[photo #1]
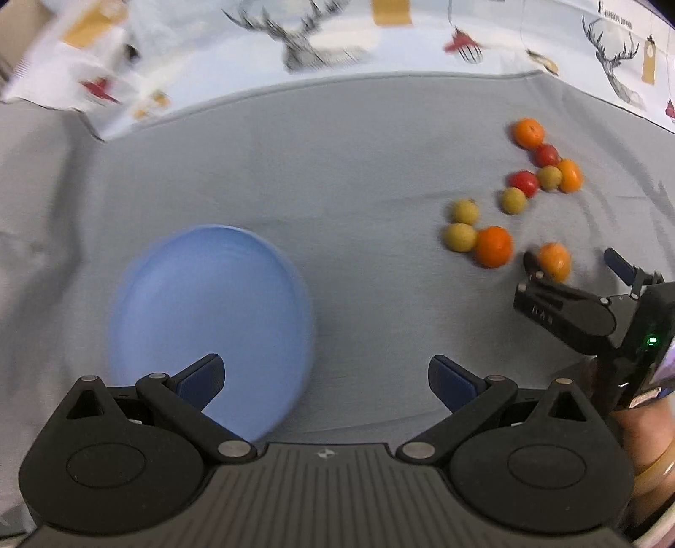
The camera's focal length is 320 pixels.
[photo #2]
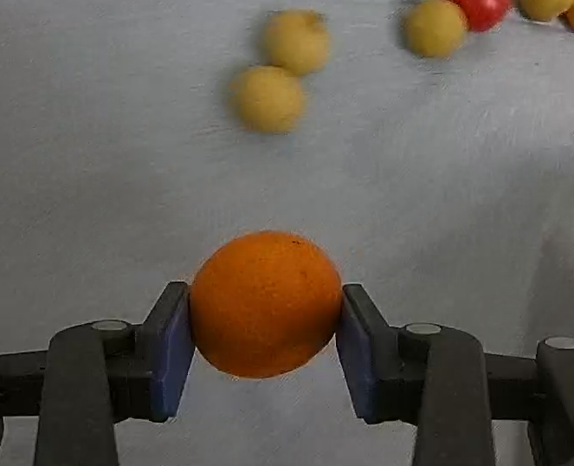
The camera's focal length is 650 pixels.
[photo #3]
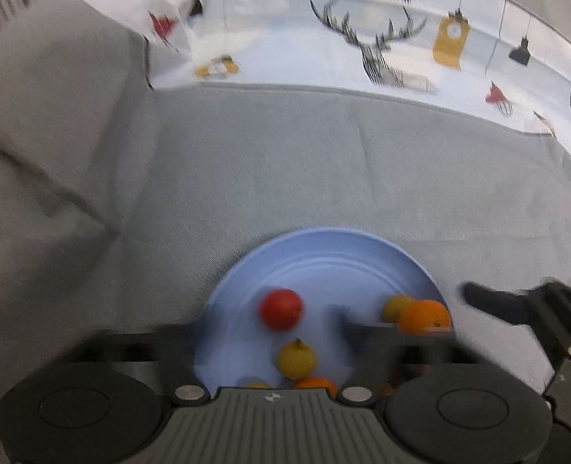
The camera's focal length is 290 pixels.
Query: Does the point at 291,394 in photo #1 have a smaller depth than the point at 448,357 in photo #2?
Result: no
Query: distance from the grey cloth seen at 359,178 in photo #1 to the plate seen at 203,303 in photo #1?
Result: 19.1cm
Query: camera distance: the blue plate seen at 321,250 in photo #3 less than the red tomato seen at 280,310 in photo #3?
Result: no
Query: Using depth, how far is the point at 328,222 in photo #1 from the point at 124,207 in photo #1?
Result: 25.2cm
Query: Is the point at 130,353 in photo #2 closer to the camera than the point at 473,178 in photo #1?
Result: yes
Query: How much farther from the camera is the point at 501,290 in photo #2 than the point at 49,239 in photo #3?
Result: 14.5cm
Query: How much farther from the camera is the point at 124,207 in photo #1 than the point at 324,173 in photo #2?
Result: 5.2cm
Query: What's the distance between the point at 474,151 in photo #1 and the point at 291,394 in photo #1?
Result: 30.5cm
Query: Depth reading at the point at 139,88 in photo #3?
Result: 24.9cm
